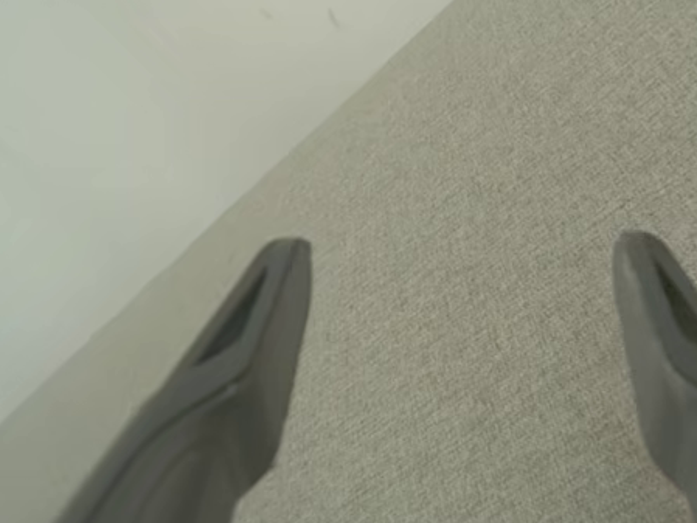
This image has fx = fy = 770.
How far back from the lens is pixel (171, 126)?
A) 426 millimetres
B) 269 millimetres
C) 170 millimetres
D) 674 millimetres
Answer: D
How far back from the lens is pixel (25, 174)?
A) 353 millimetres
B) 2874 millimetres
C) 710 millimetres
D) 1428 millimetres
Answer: C
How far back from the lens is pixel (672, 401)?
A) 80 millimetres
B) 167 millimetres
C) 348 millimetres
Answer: A
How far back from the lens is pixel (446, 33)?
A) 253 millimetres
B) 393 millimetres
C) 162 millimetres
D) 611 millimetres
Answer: B
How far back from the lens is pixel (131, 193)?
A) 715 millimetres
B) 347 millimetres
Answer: A
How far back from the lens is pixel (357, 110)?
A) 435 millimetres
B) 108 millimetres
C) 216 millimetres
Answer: A
